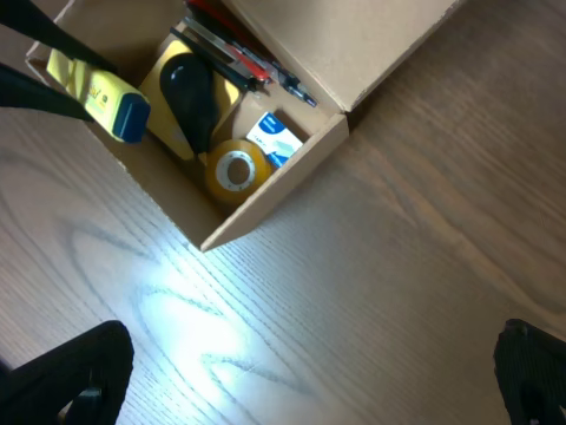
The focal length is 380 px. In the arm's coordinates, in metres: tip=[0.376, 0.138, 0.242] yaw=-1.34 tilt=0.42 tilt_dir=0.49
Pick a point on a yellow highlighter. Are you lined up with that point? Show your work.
Yellow highlighter: at (116, 104)
Going straight down, the gripper lands at: (341, 243)
Offset right in the picture ~ -0.103 m
Offset up in the picture ~ 0.084 m
Picture right, in the arm's axes = (cos(yaw), sin(yaw)) = (cos(-1.34), sin(-1.34)) = (0.229, -0.973)
Picture up, in the arm's axes = (-sin(yaw), cos(yaw)) = (0.973, 0.229)
Move = offset right * picture right + offset up * picture up = -0.103 * (0.229, -0.973) + 0.084 * (0.973, 0.229) = (0.058, 0.119) m
Target = tip + move = (0.376, 0.138) + (0.058, 0.119) = (0.434, 0.257) m
Length of the move = sqrt(0.058**2 + 0.119**2) = 0.132 m
Lined up (within 0.02 m)? 0.132 >= 0.02, so no
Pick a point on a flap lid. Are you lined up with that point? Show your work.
Flap lid: at (347, 39)
Going straight down, the gripper lands at: (341, 243)
Offset right in the picture ~ 0.007 m
Offset up in the picture ~ 0.137 m
Picture right, in the arm's axes = (cos(yaw), sin(yaw)) = (cos(-1.34), sin(-1.34)) = (0.229, -0.973)
Picture up, in the arm's axes = (-sin(yaw), cos(yaw)) = (0.973, 0.229)
Move = offset right * picture right + offset up * picture up = 0.007 * (0.229, -0.973) + 0.137 * (0.973, 0.229) = (0.135, 0.025) m
Target = tip + move = (0.376, 0.138) + (0.135, 0.025) = (0.511, 0.163) m
Length of the move = sqrt(0.135**2 + 0.025**2) = 0.137 m
Lined up (within 0.02 m)? 0.137 >= 0.02, so no
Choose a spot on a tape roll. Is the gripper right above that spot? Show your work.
Tape roll: at (238, 169)
Going straight down, the gripper lands at: (341, 243)
Offset right in the picture ~ -0.089 m
Offset up in the picture ~ 0.066 m
Picture right, in the arm's axes = (cos(yaw), sin(yaw)) = (cos(-1.34), sin(-1.34)) = (0.229, -0.973)
Picture up, in the arm's axes = (-sin(yaw), cos(yaw)) = (0.973, 0.229)
Move = offset right * picture right + offset up * picture up = -0.089 * (0.229, -0.973) + 0.066 * (0.973, 0.229) = (0.044, 0.102) m
Target = tip + move = (0.376, 0.138) + (0.044, 0.102) = (0.420, 0.240) m
Length of the move = sqrt(0.044**2 + 0.102**2) = 0.111 m
Lined up (within 0.02 m)? 0.111 >= 0.02, so no
